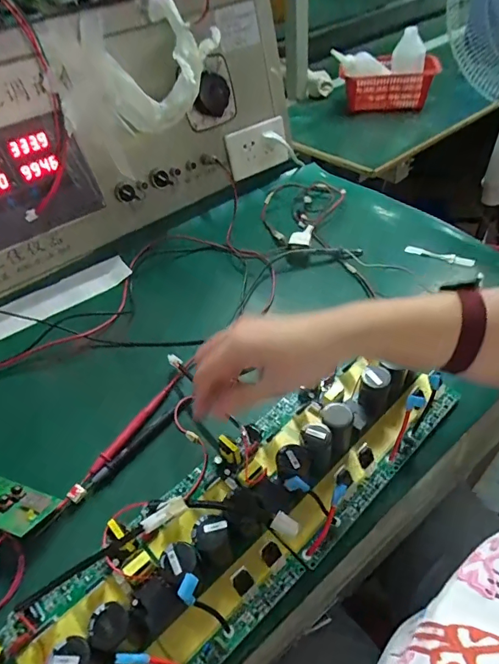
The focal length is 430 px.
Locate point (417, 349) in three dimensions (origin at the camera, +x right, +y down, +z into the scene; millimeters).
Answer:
(131, 14, 335)

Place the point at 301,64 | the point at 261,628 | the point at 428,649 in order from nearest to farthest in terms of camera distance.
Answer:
the point at 428,649, the point at 261,628, the point at 301,64

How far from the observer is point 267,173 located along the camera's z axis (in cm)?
75.2

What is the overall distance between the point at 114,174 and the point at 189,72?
0.18 m

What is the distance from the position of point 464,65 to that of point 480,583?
833mm

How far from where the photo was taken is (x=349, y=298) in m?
0.60

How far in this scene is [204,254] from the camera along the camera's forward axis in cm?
64.6

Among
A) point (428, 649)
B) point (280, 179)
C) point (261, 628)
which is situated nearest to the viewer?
point (428, 649)

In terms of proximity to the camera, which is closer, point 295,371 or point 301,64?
point 295,371

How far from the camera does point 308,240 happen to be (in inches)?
24.97

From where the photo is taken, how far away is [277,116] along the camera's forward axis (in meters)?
0.71

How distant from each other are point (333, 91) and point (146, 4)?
0.56 m

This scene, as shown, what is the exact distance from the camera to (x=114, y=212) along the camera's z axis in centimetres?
64.2

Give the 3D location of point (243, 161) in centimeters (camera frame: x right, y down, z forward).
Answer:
(-1.0, -28.2, 73.2)

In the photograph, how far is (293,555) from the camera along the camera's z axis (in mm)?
364

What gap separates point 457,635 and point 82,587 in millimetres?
293

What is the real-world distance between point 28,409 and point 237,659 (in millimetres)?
363

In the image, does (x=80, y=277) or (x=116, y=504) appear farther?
(x=80, y=277)

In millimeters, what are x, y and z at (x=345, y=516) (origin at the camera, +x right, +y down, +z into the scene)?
(87, 168, 383)

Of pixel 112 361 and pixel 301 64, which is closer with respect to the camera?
pixel 112 361

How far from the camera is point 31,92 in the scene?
54.4cm

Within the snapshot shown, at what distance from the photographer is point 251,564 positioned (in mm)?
357

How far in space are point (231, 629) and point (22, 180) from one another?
56.9 cm
